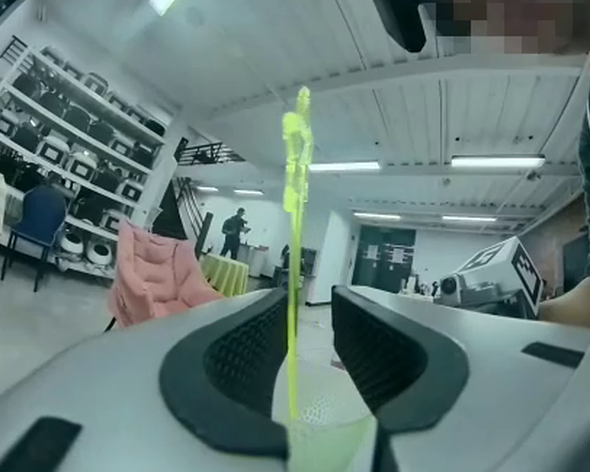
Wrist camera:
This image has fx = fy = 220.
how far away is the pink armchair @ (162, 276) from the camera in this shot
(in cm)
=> 144.5 centimetres
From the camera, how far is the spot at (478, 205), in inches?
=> 160.3 inches
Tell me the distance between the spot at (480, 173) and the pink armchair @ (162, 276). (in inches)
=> 165.4 inches
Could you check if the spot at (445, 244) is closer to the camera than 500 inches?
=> Yep
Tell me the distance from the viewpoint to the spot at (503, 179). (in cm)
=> 280.7 centimetres
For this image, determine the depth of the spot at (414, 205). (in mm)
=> 4844 millimetres
